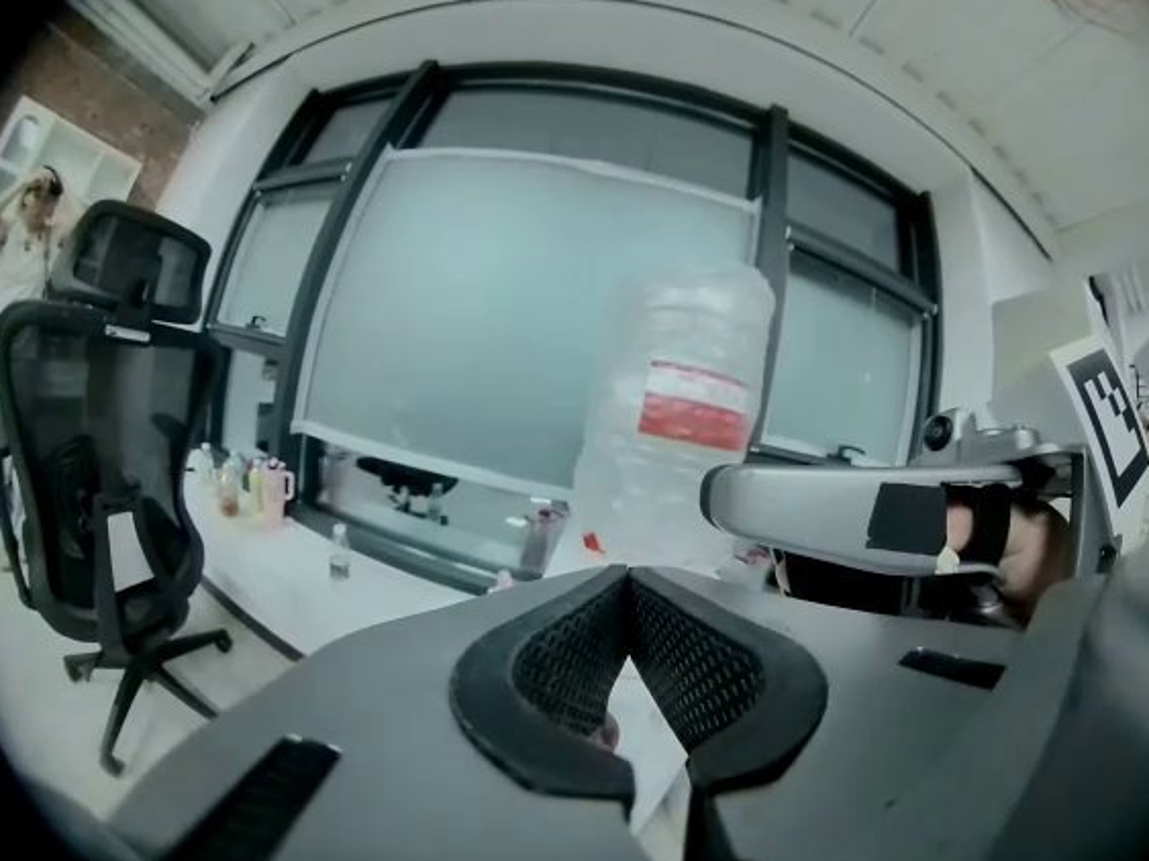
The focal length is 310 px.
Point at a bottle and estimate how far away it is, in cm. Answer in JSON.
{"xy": [678, 394], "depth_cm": 39.3}
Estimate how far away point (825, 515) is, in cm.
7.3
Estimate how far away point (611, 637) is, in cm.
8.9
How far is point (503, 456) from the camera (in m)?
0.991
